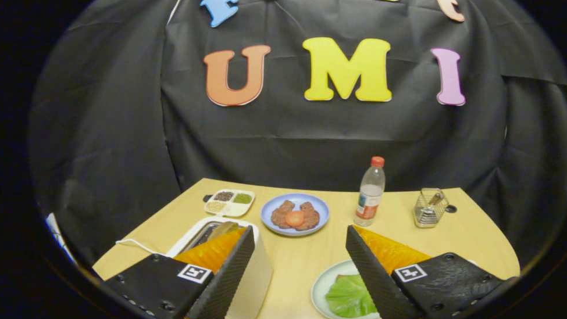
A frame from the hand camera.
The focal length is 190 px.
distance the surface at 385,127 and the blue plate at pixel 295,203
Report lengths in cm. 50.1 cm
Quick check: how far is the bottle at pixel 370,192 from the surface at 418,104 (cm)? 52.4 cm
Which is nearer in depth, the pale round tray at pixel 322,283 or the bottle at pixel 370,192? the pale round tray
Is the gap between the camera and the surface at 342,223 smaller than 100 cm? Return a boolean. true
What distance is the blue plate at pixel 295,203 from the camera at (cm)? 59.8 cm
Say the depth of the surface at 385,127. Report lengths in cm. 68.0 cm
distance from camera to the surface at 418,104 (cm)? 59.6 cm
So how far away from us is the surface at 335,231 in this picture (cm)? 47.0 cm
